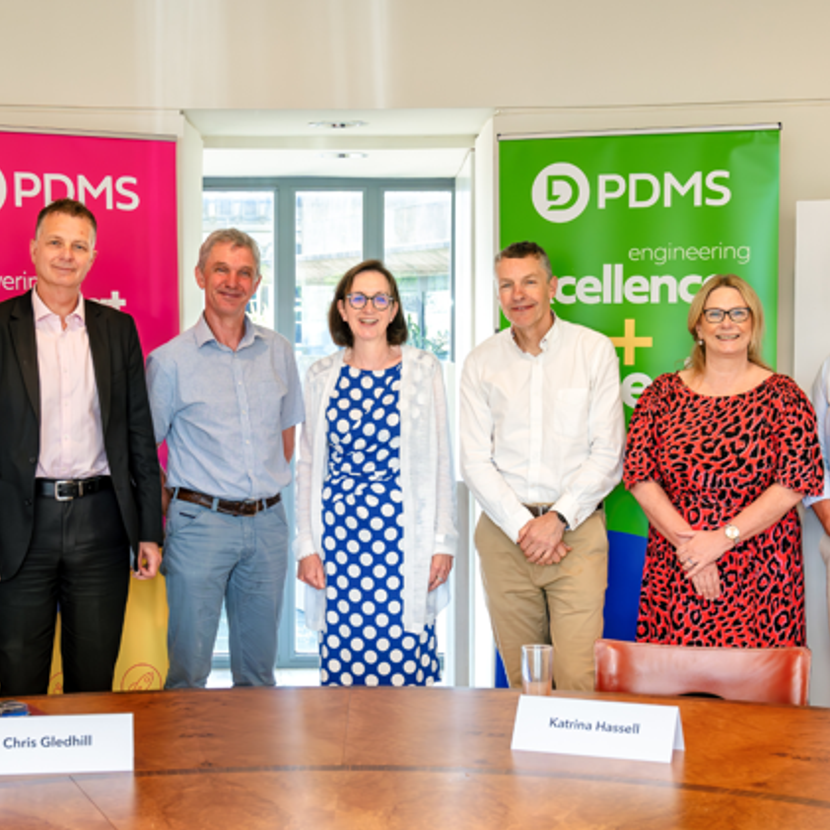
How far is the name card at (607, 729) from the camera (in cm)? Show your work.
Endpoints: (514, 722), (682, 735)
True size ≈ 28.8 cm
Size in pixels = sqrt((682 - 514)^2 + (735 - 722)^2) = 169 px
Focal length ≈ 1110 px
Distance = focal length * true size / size in pixels = 1110 * 28.8 / 169 = 189.2 cm
